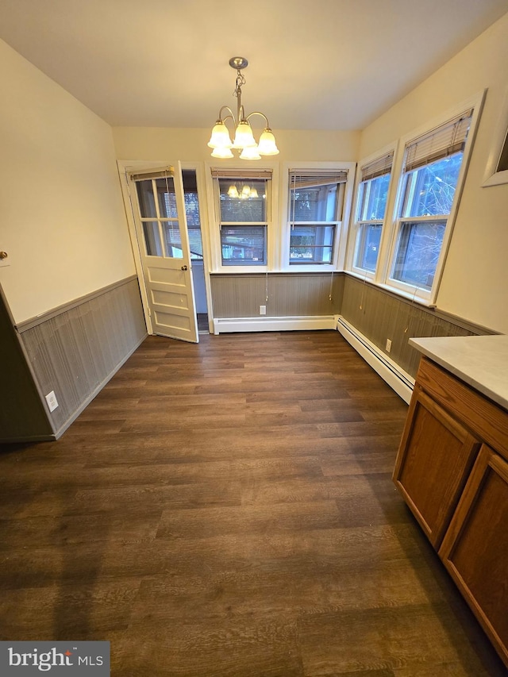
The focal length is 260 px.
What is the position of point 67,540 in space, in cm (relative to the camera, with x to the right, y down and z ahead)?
(-90, 97, 126)

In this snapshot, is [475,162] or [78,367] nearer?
[475,162]

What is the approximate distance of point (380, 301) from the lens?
2654 mm

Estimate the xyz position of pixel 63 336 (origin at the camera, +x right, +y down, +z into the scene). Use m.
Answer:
(-1.46, -0.02, 1.99)

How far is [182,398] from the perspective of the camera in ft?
7.55

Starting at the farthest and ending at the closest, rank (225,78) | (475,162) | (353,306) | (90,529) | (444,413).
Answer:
(353,306) > (225,78) > (475,162) > (90,529) > (444,413)

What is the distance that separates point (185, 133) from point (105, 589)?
12.4ft

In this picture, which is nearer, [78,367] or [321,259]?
[78,367]

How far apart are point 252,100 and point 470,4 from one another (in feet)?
5.00

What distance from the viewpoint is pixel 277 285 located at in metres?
3.53

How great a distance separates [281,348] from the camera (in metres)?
3.18

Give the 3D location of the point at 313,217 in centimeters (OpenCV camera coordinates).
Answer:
(77, -155, 335)

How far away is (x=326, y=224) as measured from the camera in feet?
11.0

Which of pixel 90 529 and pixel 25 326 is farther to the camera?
pixel 25 326

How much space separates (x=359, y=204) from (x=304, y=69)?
1.62 meters

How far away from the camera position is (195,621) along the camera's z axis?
3.25ft

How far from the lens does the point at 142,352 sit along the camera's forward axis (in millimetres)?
3143

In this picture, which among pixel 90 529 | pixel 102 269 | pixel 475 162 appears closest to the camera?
pixel 90 529

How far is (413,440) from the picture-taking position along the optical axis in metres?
1.23

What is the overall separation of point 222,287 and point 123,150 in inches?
72.5

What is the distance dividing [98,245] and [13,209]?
36.7 inches

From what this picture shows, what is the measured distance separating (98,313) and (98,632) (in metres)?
2.19

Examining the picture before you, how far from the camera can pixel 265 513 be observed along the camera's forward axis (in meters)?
1.36
